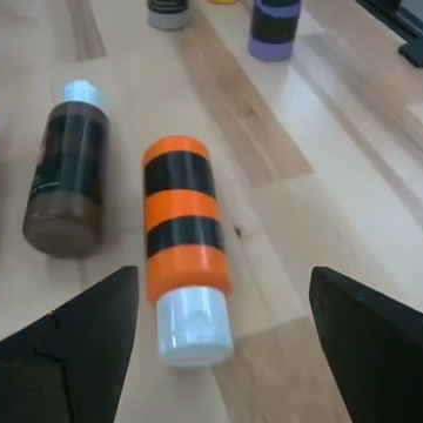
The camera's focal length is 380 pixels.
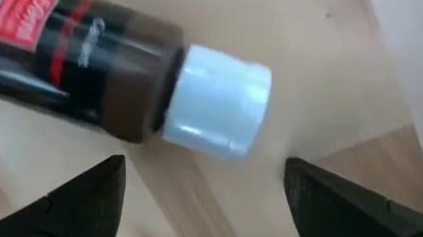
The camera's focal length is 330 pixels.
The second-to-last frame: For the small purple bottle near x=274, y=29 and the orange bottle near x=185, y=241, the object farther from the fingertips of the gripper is the small purple bottle.
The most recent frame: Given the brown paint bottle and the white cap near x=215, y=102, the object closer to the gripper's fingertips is the white cap.
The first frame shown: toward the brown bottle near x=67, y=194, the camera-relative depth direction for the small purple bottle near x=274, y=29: closer
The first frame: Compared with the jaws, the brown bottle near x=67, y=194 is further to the left in the image.
